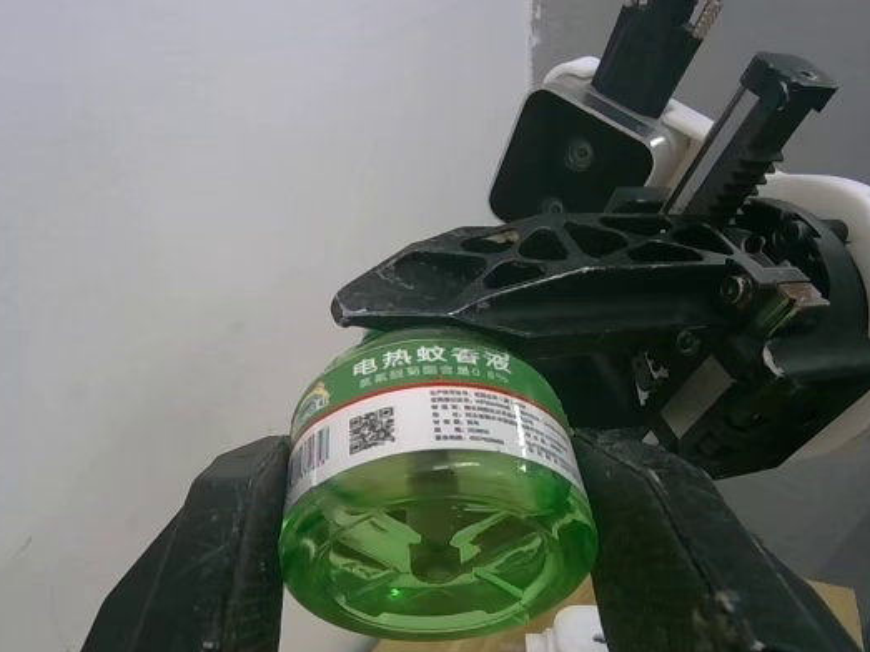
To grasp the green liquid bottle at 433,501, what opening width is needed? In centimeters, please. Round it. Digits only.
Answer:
4
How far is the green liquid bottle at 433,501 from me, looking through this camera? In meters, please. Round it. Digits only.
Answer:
0.08
